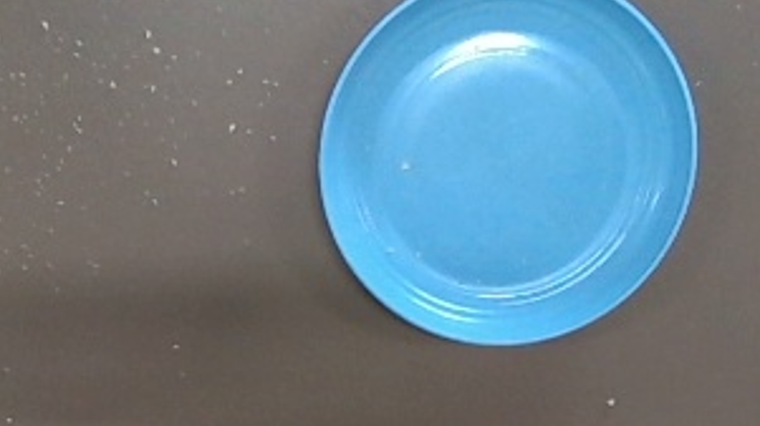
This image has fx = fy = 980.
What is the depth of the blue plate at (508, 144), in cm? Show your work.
True size ≈ 19.7 cm
Opposite edges: (321, 156), (695, 156)
Size in pixels = 695 − 321 = 374 px
Distance = focal length × true size / size in pixels = 980 × 19.7 / 374 = 51.6 cm
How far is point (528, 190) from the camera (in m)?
0.531
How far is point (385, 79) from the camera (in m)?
0.512
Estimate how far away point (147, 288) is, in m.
0.551
